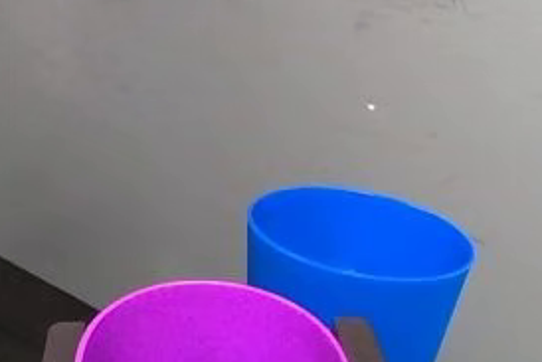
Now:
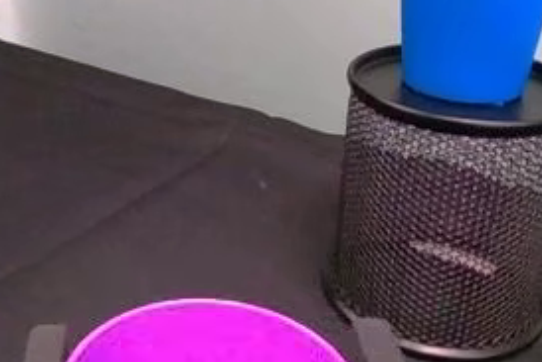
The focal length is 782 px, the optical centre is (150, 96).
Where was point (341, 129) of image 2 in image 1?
hidden
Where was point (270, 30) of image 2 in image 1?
[199, 140]
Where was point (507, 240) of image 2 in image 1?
out of view
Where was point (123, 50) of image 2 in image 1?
[51, 140]
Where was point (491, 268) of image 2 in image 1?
out of view
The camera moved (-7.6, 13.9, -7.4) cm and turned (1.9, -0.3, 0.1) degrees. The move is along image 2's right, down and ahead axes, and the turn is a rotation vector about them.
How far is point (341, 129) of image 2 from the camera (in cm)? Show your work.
Same point in image 1: hidden, so can't triangulate
Depth ≈ 82.3 cm
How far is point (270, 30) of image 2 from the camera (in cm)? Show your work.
Same point in image 1: (199, 140)
Lens distortion: small
Without the rotation = (199, 140) rotated by (-1.9, 0.3, -0.1) degrees = (203, 166)
Shift in y = 166 − 30 = 136 px
Pixels from centre = 166 − 96 = 70 px
Depth = (focal length × move down − pixels from centre × move ahead) ÷ shift = (782 × 13.9 − 70 × (-7.4)) ÷ 136 = (10869.8 − (-518)) ÷ 136 = 11387.8 ÷ 136 = 83.7 cm
